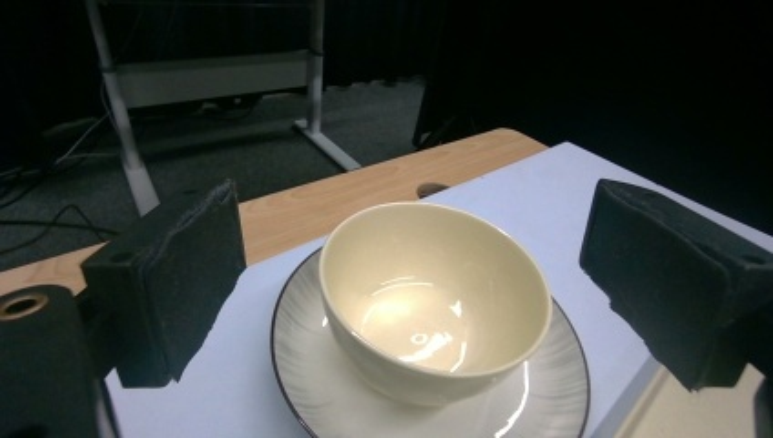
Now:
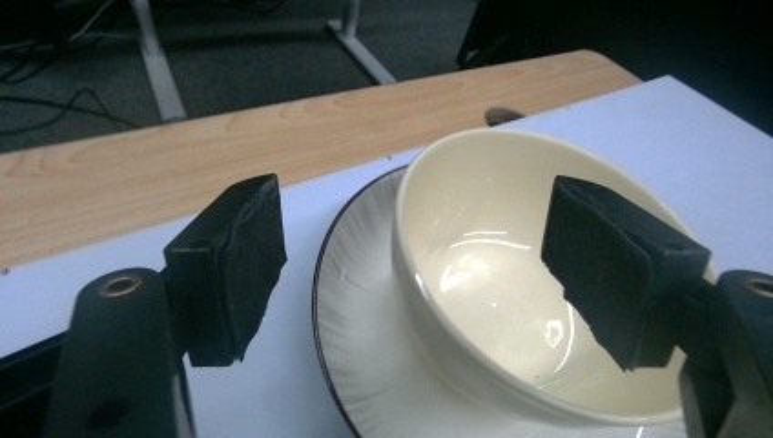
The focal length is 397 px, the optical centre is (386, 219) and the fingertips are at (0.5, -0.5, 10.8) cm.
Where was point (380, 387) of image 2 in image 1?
[326, 400]
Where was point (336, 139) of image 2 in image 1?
[293, 224]
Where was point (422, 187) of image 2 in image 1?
[343, 248]
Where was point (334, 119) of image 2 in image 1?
[291, 208]
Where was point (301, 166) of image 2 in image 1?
[265, 248]
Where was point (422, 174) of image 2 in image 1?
[341, 239]
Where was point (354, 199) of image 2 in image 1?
[301, 266]
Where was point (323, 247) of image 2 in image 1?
[278, 303]
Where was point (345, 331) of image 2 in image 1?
[300, 363]
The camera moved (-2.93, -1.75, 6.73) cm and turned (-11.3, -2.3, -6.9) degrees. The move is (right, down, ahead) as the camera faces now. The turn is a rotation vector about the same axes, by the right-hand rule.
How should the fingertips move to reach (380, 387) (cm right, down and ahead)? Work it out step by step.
In image 1: (326, 400)
Lens distortion: small
Corrected for the turn = (326, 400) rotated by (11.3, 2.3, 6.9) degrees = (330, 305)
Shift in y = 305 − 387 = -82 px
Pixels from centre = 305 − 219 = 86 px
Depth = (focal length × move down − pixels from centre × move ahead) ÷ shift = (397 × (-1.75) − 86 × 6.73) ÷ (-82) = (-694.75 − 578.78) ÷ (-82) = -1273.53 ÷ (-82) = 15.5 cm
Right of the camera = (x − centre x) × depth ÷ focal length = (380 − 386) × 15.5 ÷ 397 = -0.2 cm
Down from the camera = (y − centre y) × depth ÷ focal length = (387 − 219) × 15.5 ÷ 397 = 6.6 cm
From the fingertips = (right, down, depth) − fingertips = (-0.2, 6.6, 15.5) − (0.5, -0.5, 10.8) = (-0.7, 7.1, 4.7) cm
Between the fingers? no
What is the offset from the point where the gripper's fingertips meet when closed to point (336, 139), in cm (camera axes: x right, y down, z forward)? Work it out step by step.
In image 1: (293, 224)
Lens distortion: small
Corrected for the turn = (293, 224) rotated by (11.3, 2.3, 6.9) degrees = (313, 135)
Shift in x = 313 − 336 = -23 px
Pixels from centre = 313 − 386 = -73 px
Depth = (focal length × move right − pixels from centre × move ahead) ÷ shift = (397 × (-2.93) − (-73) × 6.73) ÷ (-23) = (-1163.21 − (-491.29)) ÷ (-23) = -671.92 ÷ (-23) = 29.2 cm
Right of the camera = (x − centre x) × depth ÷ focal length = (336 − 386) × 29.2 ÷ 397 = -3.7 cm
Down from the camera = (y − centre y) × depth ÷ focal length = (139 − 219) × 29.2 ÷ 397 = -5.9 cm
From the fingertips = (right, down, depth) − fingertips = (-3.7, -5.9, 29.2) − (0.5, -0.5, 10.8) = (-4.2, -5.4, 18.4) cm
Between the fingers? no
